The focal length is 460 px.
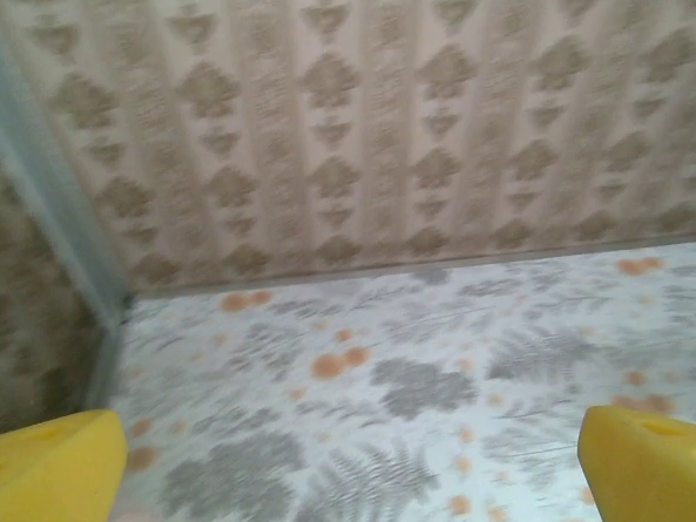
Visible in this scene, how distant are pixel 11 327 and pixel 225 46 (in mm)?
389

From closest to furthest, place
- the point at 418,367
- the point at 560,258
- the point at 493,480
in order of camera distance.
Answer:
1. the point at 493,480
2. the point at 418,367
3. the point at 560,258

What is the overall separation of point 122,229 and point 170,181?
0.371ft

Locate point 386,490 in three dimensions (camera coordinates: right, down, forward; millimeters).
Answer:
(41, 245, 485)

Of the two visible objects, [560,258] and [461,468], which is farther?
[560,258]

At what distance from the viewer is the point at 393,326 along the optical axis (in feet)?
2.115

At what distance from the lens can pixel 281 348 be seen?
0.620 m

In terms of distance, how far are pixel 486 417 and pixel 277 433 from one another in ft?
0.814

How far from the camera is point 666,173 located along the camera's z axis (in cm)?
69.7

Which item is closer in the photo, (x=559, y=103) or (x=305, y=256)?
(x=559, y=103)

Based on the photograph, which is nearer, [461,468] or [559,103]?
[461,468]

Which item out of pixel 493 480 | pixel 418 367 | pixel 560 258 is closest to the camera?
pixel 493 480

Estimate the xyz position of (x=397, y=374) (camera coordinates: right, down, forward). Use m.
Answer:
(0.063, 0.146, 0.587)

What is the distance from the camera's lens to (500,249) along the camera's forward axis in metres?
0.764

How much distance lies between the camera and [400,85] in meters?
0.552

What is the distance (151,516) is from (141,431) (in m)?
0.102

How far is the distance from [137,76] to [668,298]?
0.770m

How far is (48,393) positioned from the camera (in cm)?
54.7

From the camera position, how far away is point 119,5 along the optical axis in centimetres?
45.7

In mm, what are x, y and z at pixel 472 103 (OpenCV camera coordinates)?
(157, -199, 579)

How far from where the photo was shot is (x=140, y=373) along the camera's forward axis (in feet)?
1.958

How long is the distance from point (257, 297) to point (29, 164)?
0.333m

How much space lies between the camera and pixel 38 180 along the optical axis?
1.779 feet
